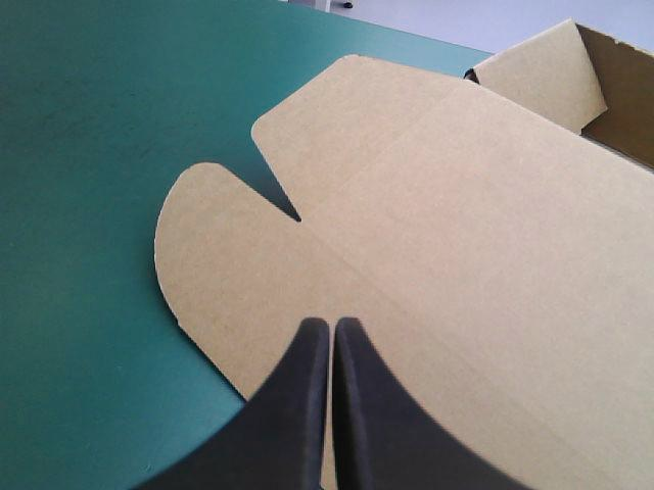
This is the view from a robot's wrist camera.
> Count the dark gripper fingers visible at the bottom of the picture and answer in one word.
Two
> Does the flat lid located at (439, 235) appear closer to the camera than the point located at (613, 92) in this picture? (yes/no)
Yes
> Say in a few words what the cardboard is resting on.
A dark green surface
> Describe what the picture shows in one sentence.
An open brown cardboard box with its flat lid folded out lies on a dark green surface, with two dark gripper fingers at the bottom of the view.
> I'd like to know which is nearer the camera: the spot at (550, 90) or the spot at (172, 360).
Should be the spot at (172, 360).
